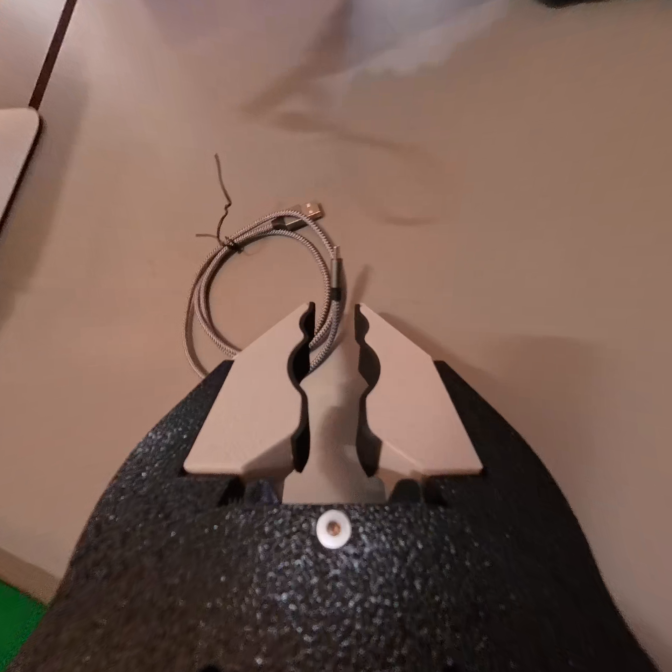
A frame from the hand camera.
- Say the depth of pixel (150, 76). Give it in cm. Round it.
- I'd estimate 27 cm.
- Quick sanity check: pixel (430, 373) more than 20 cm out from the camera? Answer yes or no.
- no
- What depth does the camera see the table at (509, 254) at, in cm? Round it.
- 16 cm from the camera.
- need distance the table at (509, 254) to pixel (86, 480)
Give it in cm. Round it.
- ~32 cm
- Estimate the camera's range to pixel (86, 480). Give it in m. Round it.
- The camera is 0.20 m from pixel (86, 480).
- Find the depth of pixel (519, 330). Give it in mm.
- 155 mm from the camera.
